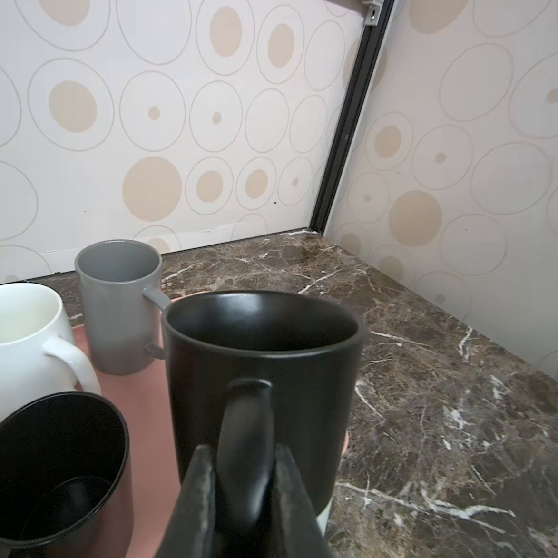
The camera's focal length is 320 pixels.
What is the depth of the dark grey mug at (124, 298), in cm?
32.0
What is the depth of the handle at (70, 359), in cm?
26.1
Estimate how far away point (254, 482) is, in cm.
7.6
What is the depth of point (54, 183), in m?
0.453
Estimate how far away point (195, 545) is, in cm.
5.4
